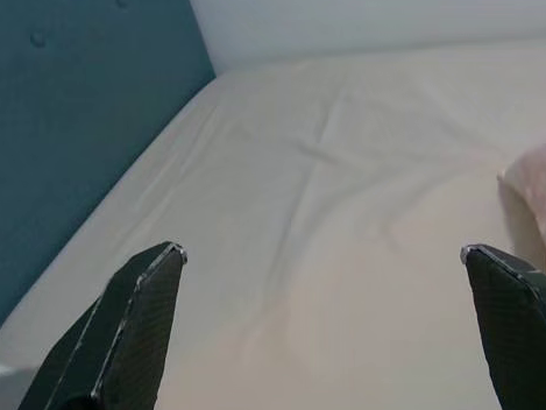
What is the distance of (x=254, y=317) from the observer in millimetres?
529

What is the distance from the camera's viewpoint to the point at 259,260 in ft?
1.957

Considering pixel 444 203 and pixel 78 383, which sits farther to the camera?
pixel 444 203

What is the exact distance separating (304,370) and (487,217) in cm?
26.5

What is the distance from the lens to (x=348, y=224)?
595 mm

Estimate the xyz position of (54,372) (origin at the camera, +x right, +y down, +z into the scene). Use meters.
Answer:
(-0.032, 0.024, 0.070)

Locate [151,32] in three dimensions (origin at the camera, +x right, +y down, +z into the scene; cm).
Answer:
(-22.6, -32.4, 89.3)

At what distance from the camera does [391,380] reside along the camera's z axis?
0.425m

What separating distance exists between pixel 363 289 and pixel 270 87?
532mm

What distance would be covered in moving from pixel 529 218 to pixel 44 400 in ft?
1.749

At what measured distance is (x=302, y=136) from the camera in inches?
30.93

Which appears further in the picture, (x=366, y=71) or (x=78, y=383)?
(x=366, y=71)

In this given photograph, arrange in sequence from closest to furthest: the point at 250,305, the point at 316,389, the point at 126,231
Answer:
the point at 316,389 < the point at 250,305 < the point at 126,231

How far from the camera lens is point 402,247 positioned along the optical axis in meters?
0.538

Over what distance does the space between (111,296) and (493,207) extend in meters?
0.529

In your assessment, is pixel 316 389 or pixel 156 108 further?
pixel 156 108

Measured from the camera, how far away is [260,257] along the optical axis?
0.600 meters

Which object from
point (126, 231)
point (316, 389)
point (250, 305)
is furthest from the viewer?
point (126, 231)

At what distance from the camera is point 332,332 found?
484 mm

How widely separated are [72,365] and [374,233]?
0.520m

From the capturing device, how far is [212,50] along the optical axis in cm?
106.4

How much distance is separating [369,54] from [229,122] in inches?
12.05

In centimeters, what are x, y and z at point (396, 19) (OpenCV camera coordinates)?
(23.5, -35.4, 88.8)
